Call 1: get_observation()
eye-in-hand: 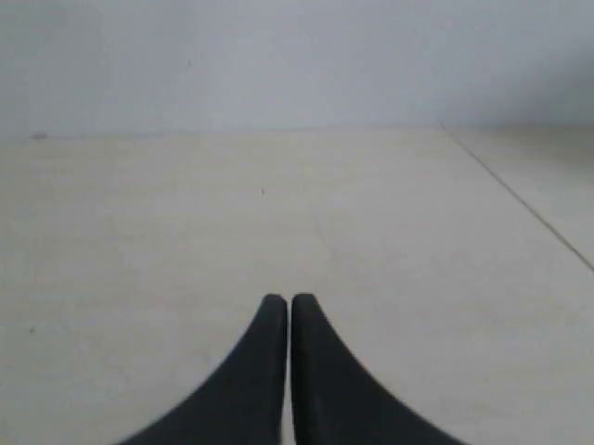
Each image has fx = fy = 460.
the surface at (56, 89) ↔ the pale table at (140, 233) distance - 0.271 meters
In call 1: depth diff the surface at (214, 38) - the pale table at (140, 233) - 0.124 meters
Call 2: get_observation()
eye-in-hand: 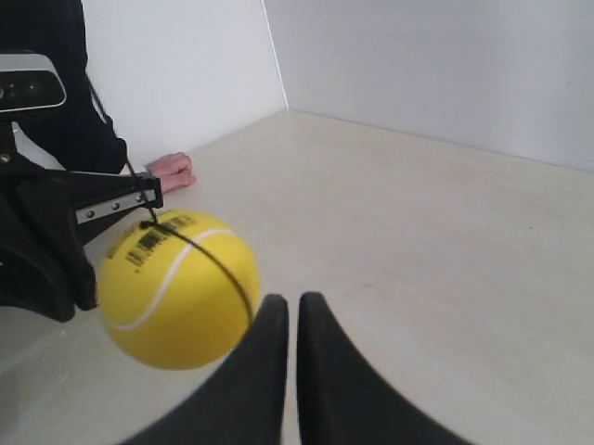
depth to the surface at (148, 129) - 0.907 meters
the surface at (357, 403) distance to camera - 0.069 meters
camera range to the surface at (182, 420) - 0.065 meters
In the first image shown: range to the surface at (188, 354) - 0.330 meters
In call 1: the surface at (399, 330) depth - 0.354 meters
